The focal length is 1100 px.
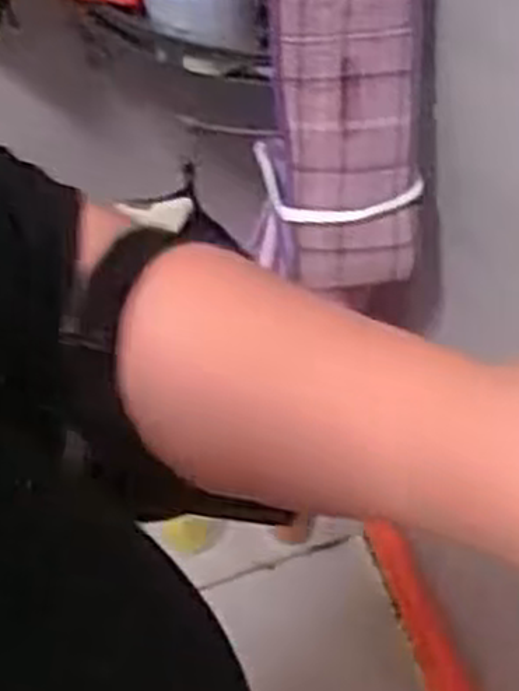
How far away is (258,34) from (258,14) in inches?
0.54

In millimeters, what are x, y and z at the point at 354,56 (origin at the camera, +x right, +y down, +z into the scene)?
(57, -170, 660)

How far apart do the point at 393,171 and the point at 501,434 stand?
440mm

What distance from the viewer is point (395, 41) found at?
2.152 feet

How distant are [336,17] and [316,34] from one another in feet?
0.051

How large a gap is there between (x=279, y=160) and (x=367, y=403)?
49.2 centimetres

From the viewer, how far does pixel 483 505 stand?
0.963 ft

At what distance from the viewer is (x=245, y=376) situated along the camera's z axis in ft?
1.100

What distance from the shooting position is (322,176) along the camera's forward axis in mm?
710

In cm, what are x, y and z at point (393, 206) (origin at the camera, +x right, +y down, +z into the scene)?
(8.7, -9.0, 71.4)

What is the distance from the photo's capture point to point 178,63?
30.17 inches

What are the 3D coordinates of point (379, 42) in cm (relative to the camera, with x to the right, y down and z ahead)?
(7.2, -17.7, 65.5)

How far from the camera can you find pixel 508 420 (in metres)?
0.282

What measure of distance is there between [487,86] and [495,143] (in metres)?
0.040

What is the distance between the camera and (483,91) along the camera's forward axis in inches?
24.50

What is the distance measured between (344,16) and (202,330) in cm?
36.4

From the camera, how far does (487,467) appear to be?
29.0cm

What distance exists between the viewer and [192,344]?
0.340 meters
